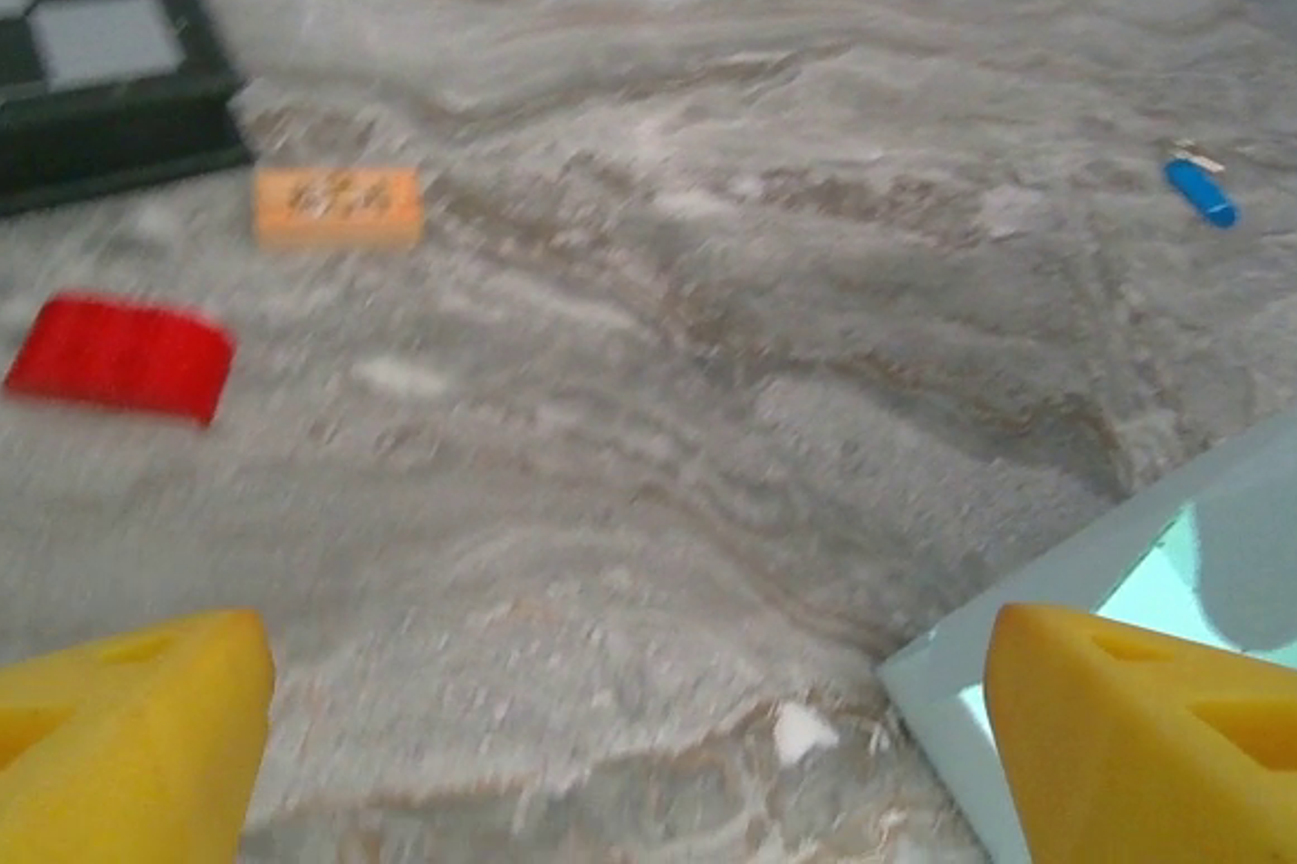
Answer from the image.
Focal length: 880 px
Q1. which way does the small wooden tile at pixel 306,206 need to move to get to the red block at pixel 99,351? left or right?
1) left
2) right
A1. 1

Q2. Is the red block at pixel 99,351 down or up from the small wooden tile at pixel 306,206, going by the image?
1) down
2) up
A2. 1

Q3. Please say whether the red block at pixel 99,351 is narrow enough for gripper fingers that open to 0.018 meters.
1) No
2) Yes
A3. 1

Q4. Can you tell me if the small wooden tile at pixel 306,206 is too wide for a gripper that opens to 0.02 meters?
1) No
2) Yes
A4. 2

